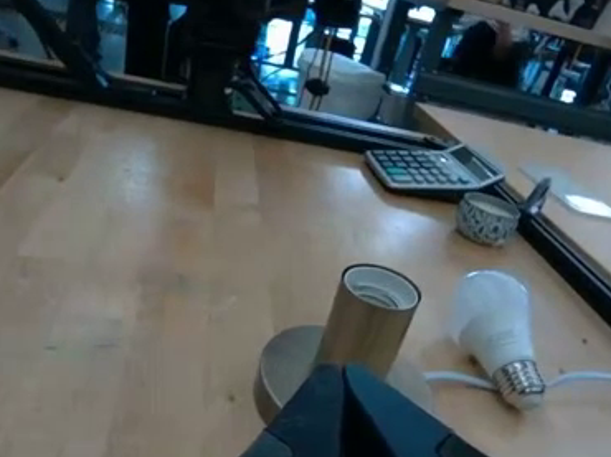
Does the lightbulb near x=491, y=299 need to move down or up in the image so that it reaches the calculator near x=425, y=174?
up

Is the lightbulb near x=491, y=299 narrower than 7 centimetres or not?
Yes.

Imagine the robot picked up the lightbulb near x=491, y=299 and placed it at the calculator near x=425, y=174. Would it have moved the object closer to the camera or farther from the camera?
farther

